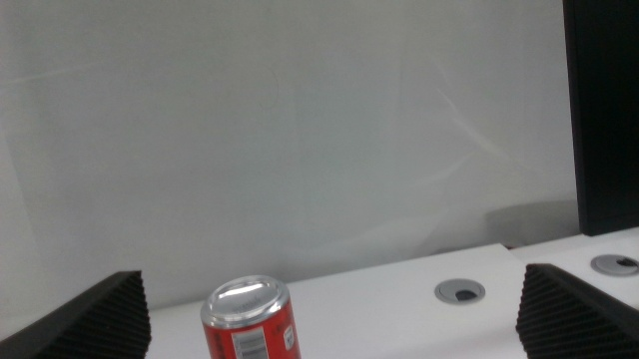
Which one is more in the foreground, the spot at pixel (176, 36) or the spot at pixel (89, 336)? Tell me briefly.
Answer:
Should be the spot at pixel (89, 336).
